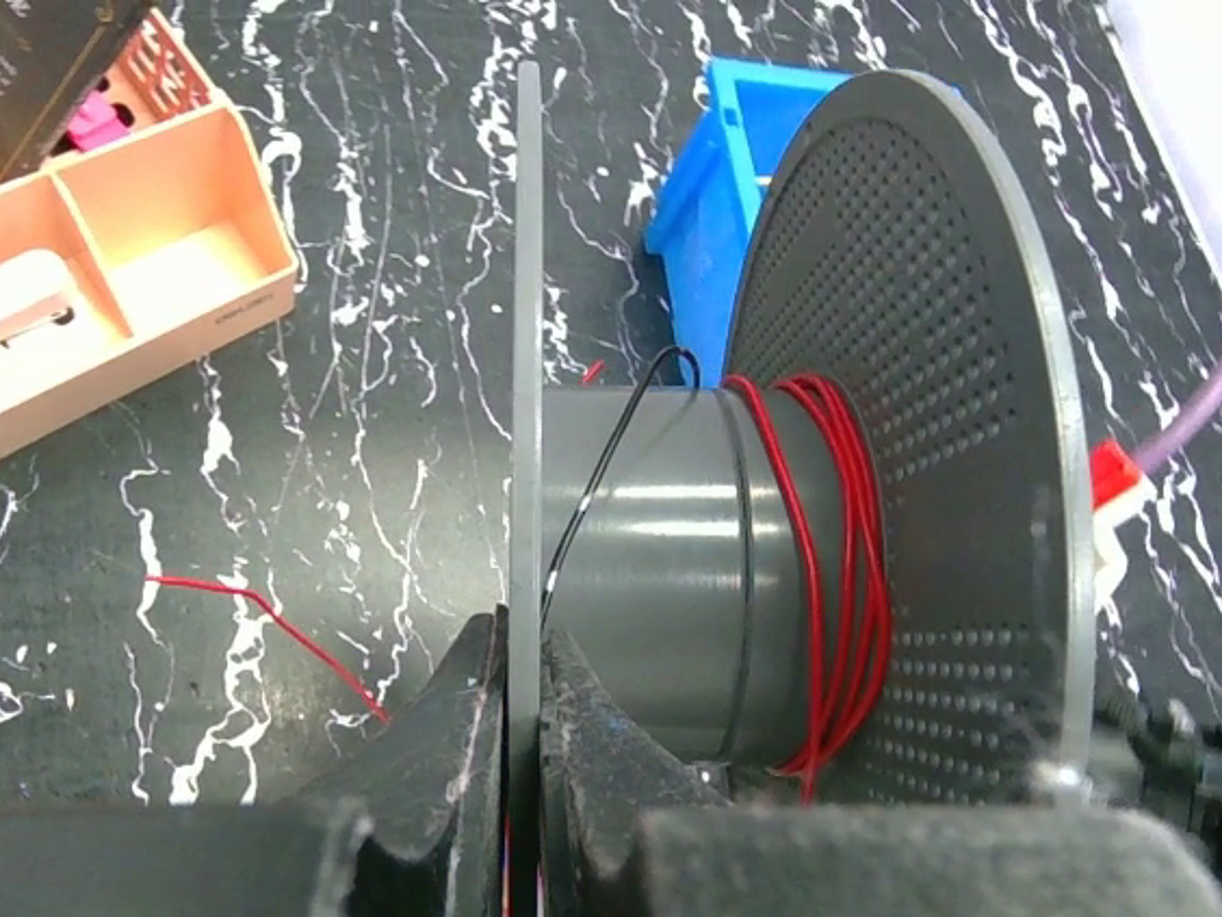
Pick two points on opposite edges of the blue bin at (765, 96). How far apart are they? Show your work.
Actual span ≈ 13.8 cm
Edge pixels: (674, 317), (779, 67)
Span in pixels = √((779 - 674)² + (317 - 67)²) = 271 px
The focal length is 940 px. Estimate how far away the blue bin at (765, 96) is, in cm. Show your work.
Distance = focal length · actual span / span in pixels = 940 · 13.8 / 271 = 47.9 cm
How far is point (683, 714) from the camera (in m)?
0.16
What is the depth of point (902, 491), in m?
0.14
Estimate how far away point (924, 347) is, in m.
0.14
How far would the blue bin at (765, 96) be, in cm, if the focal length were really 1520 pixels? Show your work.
Distance = focal length · actual span / span in pixels = 1520 · 13.8 / 271 = 77.4 cm
